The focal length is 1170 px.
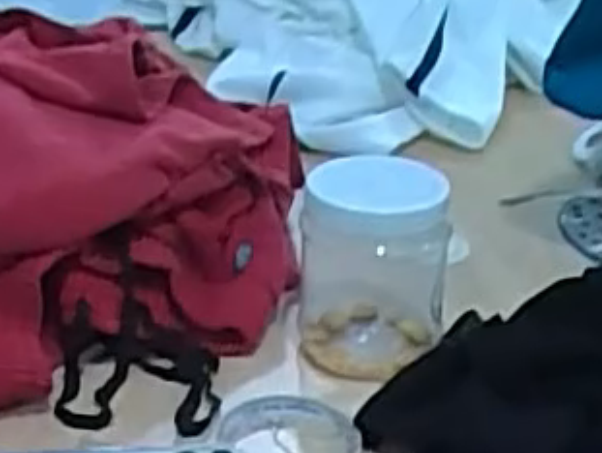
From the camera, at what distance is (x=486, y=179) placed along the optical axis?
1.055 m

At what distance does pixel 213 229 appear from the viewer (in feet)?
2.641

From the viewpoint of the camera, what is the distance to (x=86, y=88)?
790mm

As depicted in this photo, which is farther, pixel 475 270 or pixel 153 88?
pixel 475 270

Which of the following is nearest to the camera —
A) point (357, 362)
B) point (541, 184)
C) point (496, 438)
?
point (496, 438)

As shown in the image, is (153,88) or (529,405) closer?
(529,405)

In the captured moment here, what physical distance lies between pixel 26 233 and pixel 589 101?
41.4cm

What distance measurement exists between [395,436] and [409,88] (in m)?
0.495

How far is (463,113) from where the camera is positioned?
1100 millimetres

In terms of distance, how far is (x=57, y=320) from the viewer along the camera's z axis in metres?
0.736

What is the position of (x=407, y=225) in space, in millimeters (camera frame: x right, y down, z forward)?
(64, -1, 711)

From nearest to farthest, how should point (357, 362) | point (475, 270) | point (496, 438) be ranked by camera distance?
point (496, 438), point (357, 362), point (475, 270)

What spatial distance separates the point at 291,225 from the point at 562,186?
0.256 metres

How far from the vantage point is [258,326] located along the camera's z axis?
80.4 cm

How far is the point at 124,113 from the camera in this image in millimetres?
790

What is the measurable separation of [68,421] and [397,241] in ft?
0.752

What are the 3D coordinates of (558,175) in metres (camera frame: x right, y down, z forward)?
(0.229, -0.046, 1.060)

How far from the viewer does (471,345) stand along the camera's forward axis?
2.472 ft

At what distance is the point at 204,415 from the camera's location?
723mm

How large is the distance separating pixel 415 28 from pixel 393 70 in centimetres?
8.5

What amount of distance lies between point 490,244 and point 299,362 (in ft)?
0.830

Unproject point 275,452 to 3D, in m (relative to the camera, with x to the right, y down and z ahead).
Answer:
(-0.015, 0.134, 0.702)

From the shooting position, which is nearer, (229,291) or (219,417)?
(219,417)
